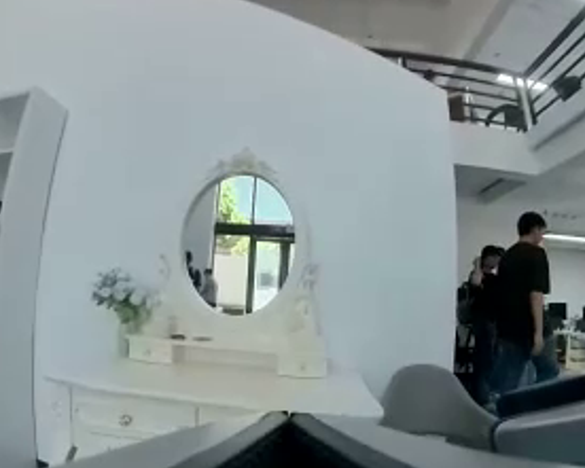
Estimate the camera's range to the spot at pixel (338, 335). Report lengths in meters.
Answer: Around 1.19 metres.
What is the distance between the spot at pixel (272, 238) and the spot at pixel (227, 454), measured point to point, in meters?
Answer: Around 1.19 metres.
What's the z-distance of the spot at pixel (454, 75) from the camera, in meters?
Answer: Around 3.40 metres.
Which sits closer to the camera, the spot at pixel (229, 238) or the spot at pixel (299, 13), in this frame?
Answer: The spot at pixel (229, 238).
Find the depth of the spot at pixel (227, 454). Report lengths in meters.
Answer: Around 0.07 metres.
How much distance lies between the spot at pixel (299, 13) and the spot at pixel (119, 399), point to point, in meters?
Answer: Around 5.91 metres.
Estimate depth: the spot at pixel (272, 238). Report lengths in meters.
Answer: Around 1.26 metres.
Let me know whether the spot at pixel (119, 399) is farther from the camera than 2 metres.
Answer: No.
